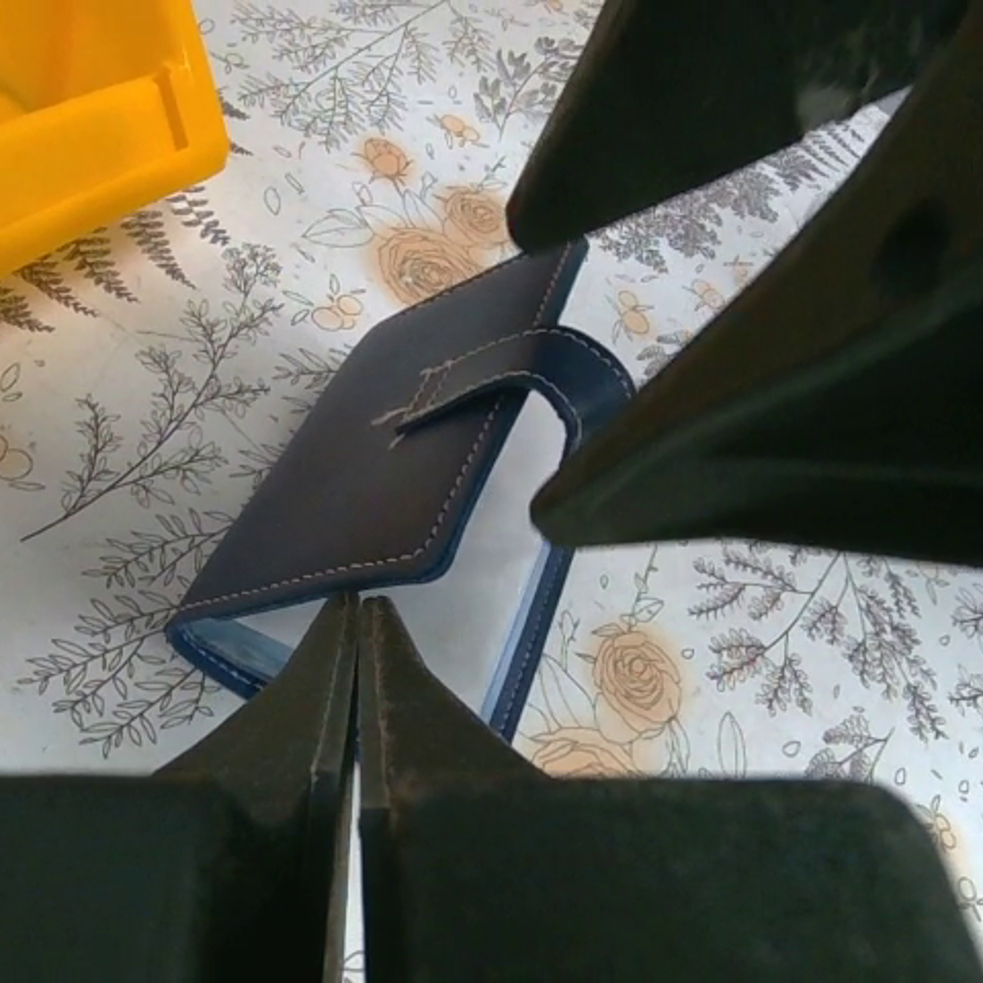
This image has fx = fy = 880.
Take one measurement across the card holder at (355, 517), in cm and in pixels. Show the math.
Real size ≈ 10.6 cm
Opposite edges: (188, 659), (563, 305)
Apparent size = √((563 - 188)² + (659 - 305)²) = 516 px
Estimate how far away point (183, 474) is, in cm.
21.6
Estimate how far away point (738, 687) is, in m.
0.242
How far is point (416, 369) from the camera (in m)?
0.187
